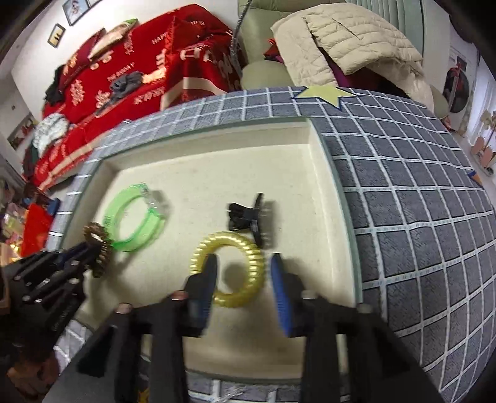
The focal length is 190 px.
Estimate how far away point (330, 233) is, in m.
0.134
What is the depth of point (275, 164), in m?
0.186
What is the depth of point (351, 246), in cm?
9.9
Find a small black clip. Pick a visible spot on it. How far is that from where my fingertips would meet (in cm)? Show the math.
Where the fingertips would meet: at (244, 264), depth ≈ 12.9 cm
Small black clip: at (243, 217), depth ≈ 13.8 cm
Forward = object depth - fingertip depth = 13.8 - 12.9 = 0.9 cm
Right of the fingertips ≈ 0.0 cm
Down from the fingertips ≈ -3.2 cm
Total distance = √(forward² + right² + down²) = √(0.9² + 0.0² + (-3.2)²) = 3.3 cm
